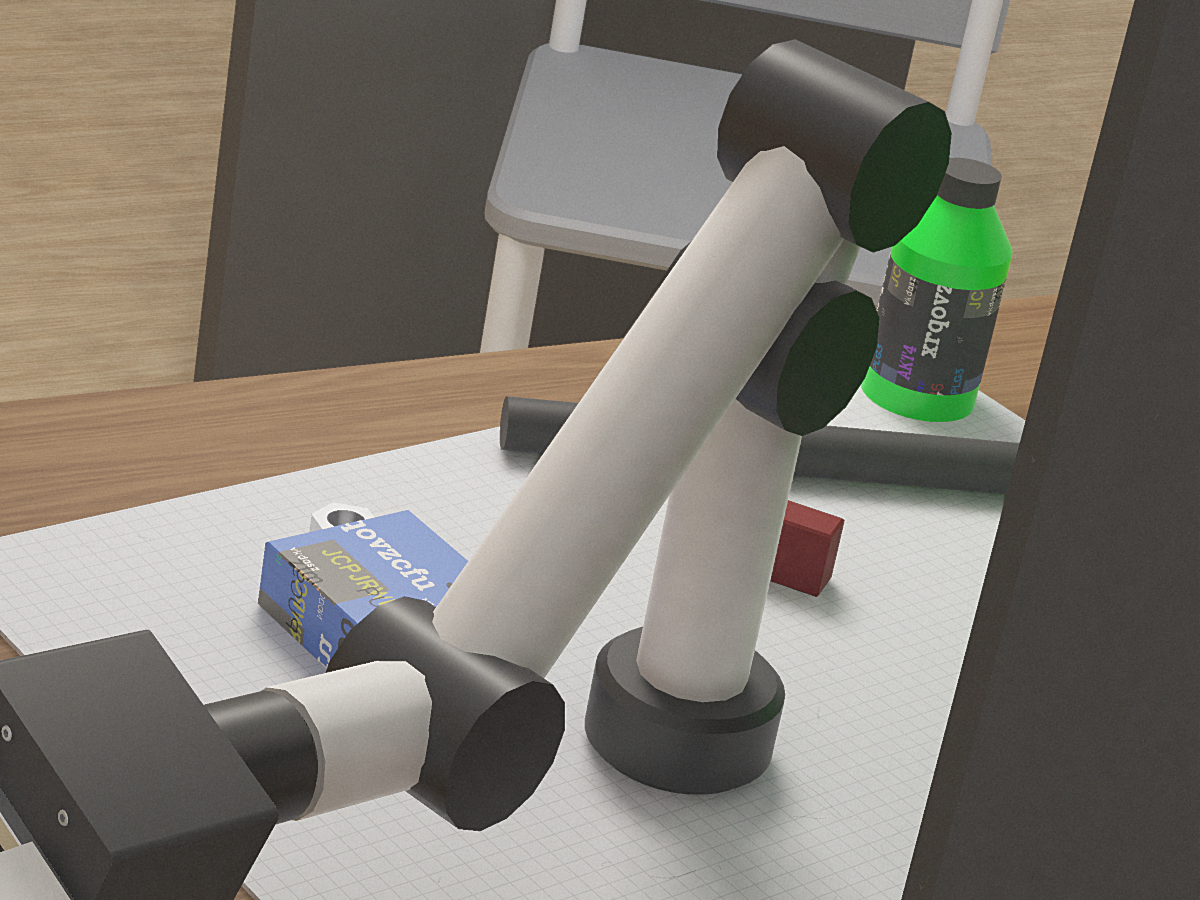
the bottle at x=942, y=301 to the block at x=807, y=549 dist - 19.9 cm.
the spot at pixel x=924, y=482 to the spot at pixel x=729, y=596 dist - 29.0 cm.
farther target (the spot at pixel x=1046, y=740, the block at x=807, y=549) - The block at x=807, y=549.
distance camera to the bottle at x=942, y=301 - 144.2 cm.
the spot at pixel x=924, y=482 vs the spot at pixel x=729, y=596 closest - The spot at pixel x=729, y=596.
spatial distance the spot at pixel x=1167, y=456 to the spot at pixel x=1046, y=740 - 7.6 cm.
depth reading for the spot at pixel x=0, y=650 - 117.3 cm.
